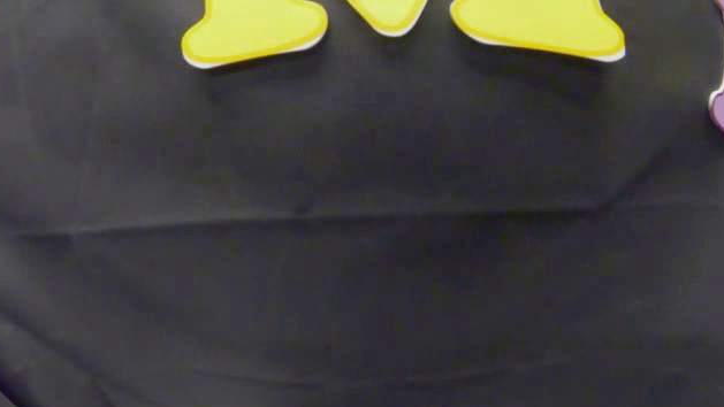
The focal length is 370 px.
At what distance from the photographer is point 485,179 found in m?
0.34

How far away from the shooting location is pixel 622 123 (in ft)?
0.98

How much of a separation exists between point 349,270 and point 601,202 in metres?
0.29

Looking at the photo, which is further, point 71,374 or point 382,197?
point 71,374

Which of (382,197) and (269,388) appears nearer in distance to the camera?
(382,197)

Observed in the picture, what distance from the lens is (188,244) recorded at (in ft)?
1.23

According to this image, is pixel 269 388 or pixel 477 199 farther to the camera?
pixel 269 388

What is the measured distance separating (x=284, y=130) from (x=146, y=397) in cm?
65.0

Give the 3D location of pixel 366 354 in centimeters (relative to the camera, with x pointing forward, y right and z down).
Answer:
(45.4, 0.7, 22.8)

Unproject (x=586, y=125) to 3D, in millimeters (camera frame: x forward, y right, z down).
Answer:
(305, 213, -101)

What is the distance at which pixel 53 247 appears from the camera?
378 mm

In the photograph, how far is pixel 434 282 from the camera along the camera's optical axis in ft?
1.29

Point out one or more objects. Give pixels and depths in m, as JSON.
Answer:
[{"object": "black cloth wall", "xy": [342, 274], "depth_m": 0.391}]

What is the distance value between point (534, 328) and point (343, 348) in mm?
260

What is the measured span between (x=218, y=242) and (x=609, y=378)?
0.68m

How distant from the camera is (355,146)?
32.6cm

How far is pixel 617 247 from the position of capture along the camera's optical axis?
14.45 inches

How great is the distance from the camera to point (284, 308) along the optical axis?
1.367 feet
